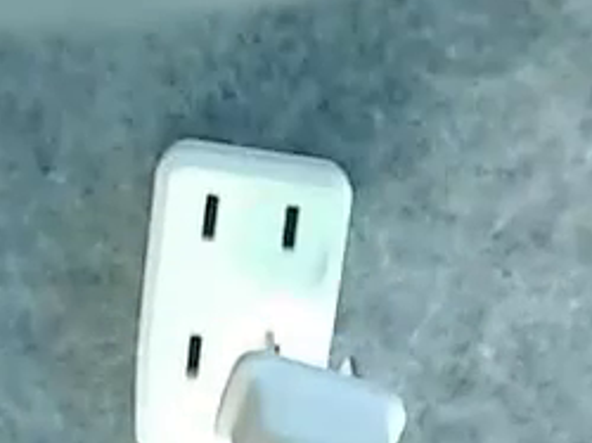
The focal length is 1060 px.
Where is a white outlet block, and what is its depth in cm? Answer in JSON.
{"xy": [245, 223], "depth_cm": 16.5}
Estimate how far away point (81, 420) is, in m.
0.18
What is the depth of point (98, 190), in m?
0.17
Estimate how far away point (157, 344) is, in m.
0.17
